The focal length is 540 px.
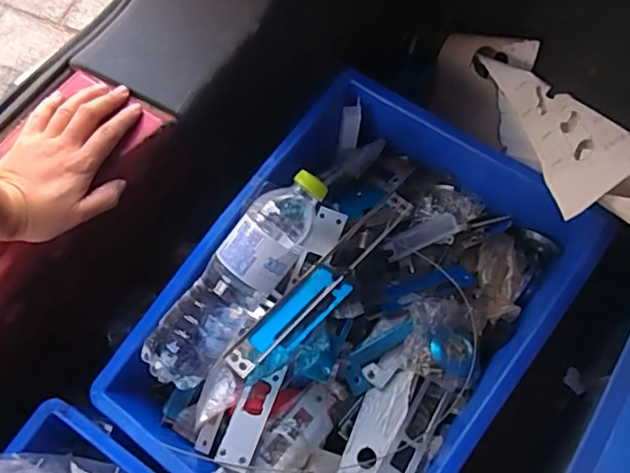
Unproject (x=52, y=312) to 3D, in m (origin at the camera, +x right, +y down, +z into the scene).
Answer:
(-0.293, 0.085, 0.618)

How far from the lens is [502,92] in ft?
1.878

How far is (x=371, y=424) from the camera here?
49.7 centimetres

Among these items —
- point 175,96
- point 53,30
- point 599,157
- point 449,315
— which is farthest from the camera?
point 53,30

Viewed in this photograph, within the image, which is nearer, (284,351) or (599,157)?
(599,157)

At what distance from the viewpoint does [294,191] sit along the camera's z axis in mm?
499

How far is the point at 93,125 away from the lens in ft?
1.518

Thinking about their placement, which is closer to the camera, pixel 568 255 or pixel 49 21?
pixel 568 255

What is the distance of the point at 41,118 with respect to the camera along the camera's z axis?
0.479 metres

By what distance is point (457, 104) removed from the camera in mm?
640

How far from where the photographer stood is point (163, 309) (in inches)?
20.71

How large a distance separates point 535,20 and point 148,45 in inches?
14.63

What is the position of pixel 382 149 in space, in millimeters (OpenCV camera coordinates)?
(76, -98, 605)

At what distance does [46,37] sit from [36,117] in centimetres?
97.9

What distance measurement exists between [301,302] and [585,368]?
0.328m

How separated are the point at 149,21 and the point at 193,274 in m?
0.240

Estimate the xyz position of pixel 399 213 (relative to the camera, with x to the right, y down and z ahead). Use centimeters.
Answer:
(8.8, -2.4, 56.1)

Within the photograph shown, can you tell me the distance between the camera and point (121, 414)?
1.645 ft

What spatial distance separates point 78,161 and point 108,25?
155 millimetres

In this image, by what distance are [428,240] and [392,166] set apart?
0.309ft

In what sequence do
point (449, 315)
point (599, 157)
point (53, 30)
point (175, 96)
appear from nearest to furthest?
point (599, 157) < point (175, 96) < point (449, 315) < point (53, 30)

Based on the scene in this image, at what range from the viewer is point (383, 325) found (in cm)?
54.6

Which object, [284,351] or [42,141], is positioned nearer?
[42,141]
